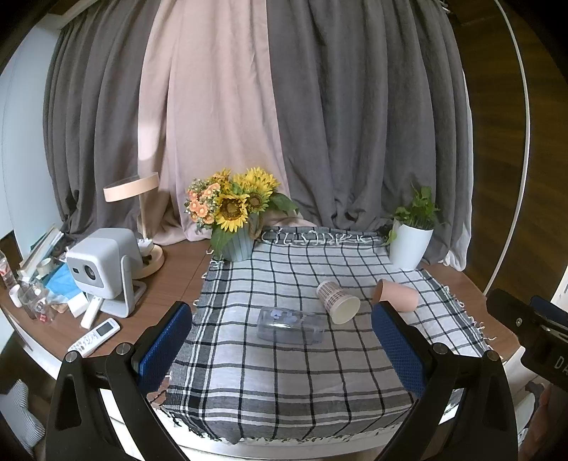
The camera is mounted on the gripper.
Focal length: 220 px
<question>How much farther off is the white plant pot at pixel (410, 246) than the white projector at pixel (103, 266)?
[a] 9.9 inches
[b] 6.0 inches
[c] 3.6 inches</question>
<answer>a</answer>
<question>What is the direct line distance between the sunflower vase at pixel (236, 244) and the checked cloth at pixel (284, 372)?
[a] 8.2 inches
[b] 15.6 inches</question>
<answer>b</answer>
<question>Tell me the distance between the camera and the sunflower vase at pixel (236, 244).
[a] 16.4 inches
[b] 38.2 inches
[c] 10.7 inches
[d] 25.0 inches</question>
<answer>d</answer>
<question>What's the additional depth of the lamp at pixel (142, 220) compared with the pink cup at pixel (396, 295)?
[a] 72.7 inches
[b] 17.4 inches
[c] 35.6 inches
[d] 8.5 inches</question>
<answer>d</answer>
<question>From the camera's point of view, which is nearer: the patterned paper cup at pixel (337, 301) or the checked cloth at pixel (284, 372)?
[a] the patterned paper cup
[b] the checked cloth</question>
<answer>b</answer>
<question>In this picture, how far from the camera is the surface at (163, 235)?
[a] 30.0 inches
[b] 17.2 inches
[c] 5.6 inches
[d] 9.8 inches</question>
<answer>a</answer>
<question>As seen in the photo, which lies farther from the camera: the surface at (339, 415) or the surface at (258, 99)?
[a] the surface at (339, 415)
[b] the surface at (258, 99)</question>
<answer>b</answer>
